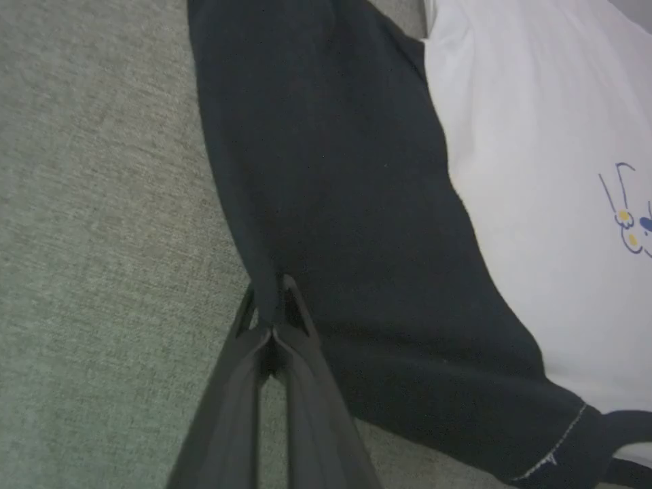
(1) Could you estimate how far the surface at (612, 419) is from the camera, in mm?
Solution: 152 mm
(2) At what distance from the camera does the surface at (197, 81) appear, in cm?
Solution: 11.0 cm
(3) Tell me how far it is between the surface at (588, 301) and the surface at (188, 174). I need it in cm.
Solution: 18.2 cm
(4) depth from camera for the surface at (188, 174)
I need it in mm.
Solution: 107 mm
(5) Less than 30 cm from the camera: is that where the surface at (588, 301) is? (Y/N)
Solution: Y
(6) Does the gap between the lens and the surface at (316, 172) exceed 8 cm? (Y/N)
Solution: Y
